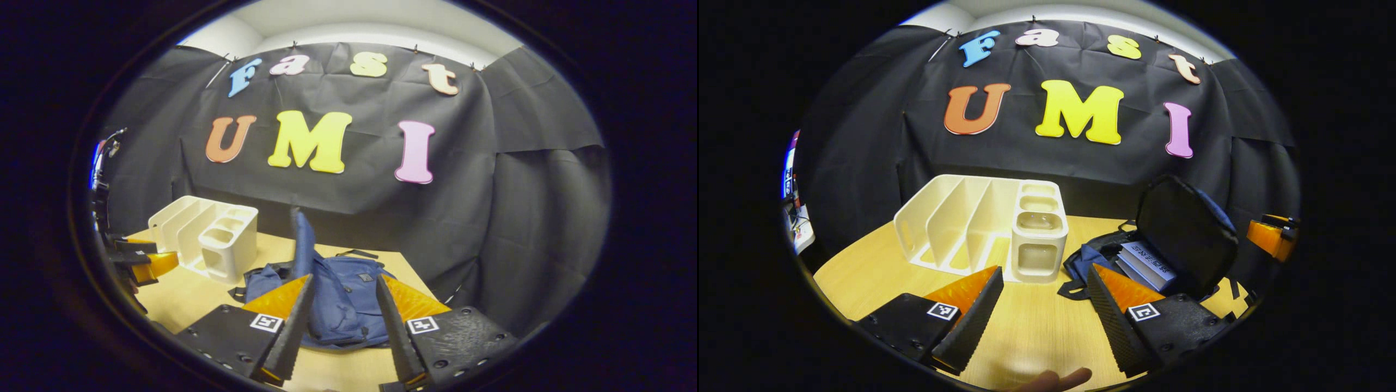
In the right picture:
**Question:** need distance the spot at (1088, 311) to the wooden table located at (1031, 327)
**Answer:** Approximately 0.111 m.

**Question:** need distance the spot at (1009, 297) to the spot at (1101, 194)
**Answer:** Approximately 0.553 m.

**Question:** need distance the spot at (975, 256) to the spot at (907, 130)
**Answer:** Approximately 0.800 m.

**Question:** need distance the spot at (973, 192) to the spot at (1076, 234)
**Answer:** Approximately 0.354 m.

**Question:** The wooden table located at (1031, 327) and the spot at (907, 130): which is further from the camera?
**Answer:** The spot at (907, 130).

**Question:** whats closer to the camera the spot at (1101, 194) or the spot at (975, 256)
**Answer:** The spot at (975, 256).

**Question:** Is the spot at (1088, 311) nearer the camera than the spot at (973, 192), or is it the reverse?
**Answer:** The spot at (1088, 311).

